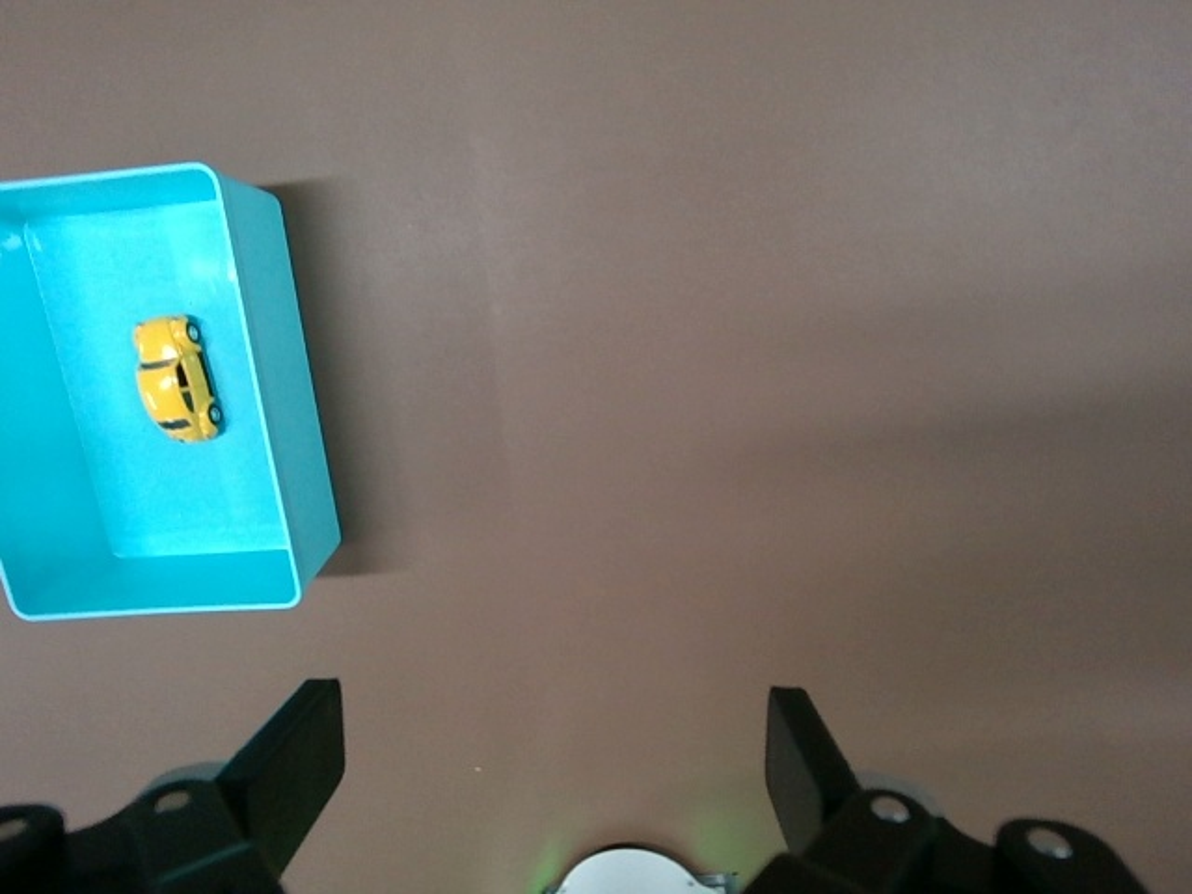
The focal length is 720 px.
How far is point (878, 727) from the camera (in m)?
0.658
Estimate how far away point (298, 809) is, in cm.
12.9
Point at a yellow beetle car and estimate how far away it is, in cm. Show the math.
Pixel: (172, 373)
Edges: (158, 319), (191, 442)
Apparent span = √((191 - 158)² + (442 - 319)²) = 127 px
True span ≈ 10.2 cm
Depth = focal length · true span / apparent span = 720 · 10.2 / 127 = 57.8 cm
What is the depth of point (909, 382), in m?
0.577
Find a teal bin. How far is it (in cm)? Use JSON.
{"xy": [125, 520], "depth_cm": 65.4}
